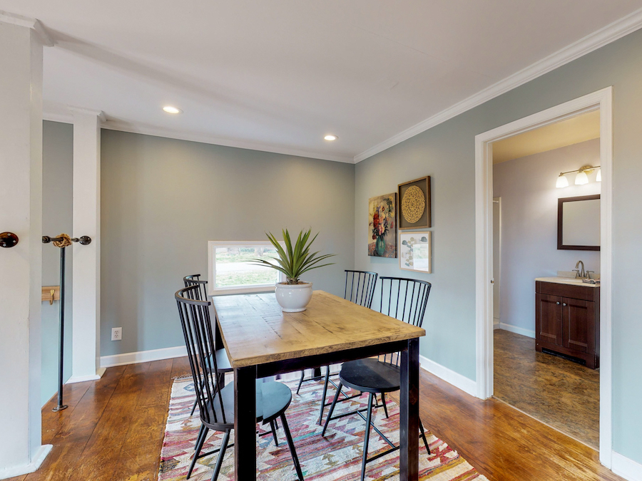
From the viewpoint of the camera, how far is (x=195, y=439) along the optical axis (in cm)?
218

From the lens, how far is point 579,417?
2097 millimetres

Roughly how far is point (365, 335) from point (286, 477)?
3.09ft

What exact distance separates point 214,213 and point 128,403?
6.52ft

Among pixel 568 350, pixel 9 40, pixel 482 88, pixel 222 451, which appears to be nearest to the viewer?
pixel 222 451

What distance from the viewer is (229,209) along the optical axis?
3985 millimetres

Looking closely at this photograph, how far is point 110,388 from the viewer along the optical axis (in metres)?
3.03

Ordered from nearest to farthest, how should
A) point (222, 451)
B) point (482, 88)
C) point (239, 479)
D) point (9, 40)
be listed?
1. point (239, 479)
2. point (222, 451)
3. point (9, 40)
4. point (482, 88)

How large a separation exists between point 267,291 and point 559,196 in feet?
12.6

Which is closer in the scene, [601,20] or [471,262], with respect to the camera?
[601,20]

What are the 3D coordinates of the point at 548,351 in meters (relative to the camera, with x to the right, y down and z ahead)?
(2.61, 1.27, 3.40)

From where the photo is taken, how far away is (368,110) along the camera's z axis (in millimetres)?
2916

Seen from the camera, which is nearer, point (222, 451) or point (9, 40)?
point (222, 451)

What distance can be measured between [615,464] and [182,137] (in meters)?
4.46

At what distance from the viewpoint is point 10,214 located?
1968mm

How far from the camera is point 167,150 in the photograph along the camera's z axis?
12.4ft

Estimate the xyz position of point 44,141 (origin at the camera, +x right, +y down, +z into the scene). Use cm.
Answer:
(-248, -91, 336)

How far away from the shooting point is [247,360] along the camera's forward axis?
4.10 ft

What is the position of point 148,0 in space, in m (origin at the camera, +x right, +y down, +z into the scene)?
(-0.83, -1.19, 1.74)

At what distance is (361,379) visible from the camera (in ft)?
5.99

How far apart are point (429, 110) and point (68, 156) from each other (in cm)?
340

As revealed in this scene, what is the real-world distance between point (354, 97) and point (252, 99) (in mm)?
852
